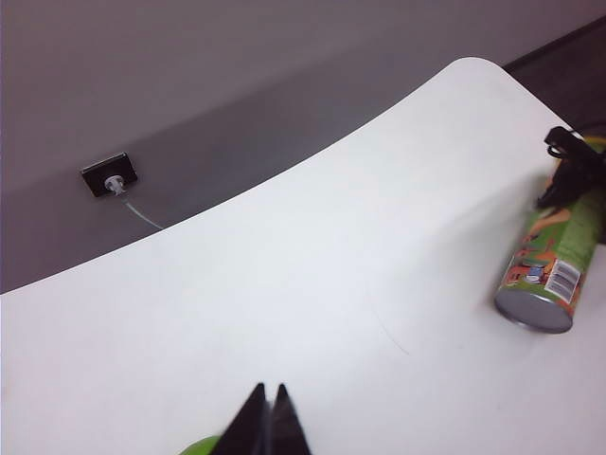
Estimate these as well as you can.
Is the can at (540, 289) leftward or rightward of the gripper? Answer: Right
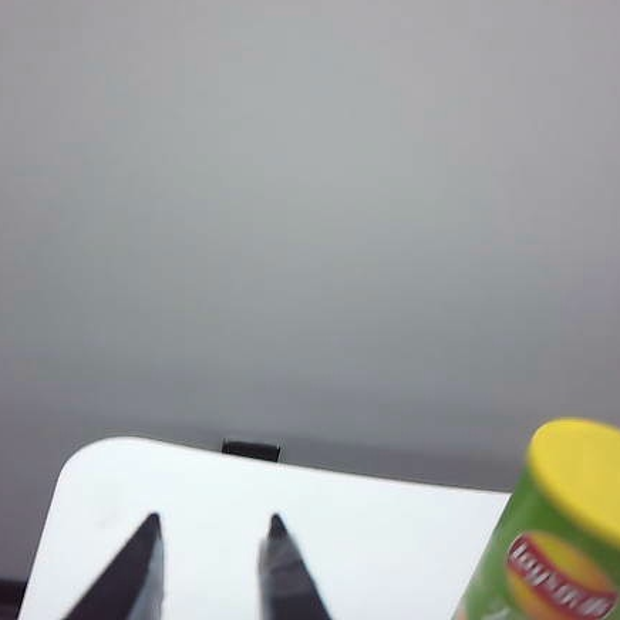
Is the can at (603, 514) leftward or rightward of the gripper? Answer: Right
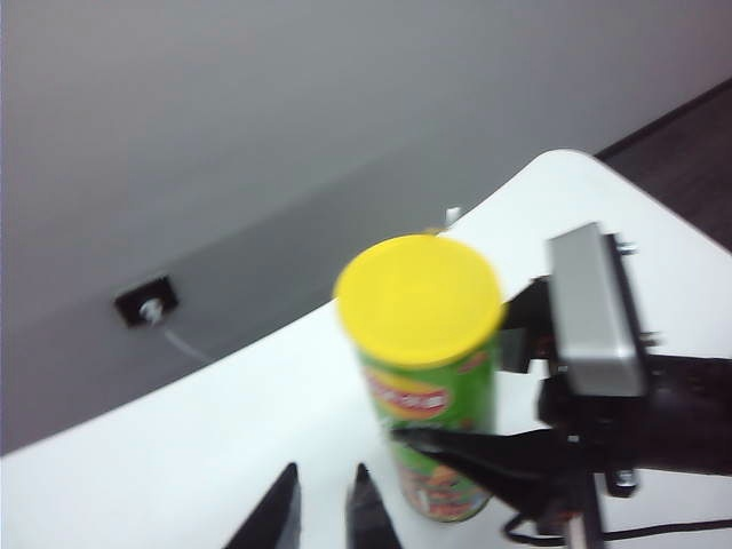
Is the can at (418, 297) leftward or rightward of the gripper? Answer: Right
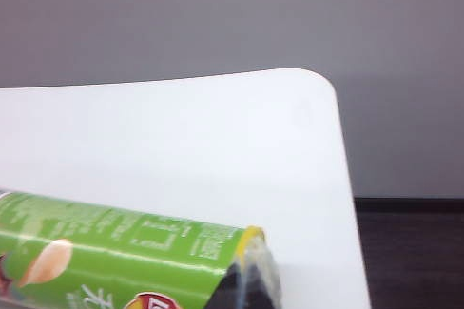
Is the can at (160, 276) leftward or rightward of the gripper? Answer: Left
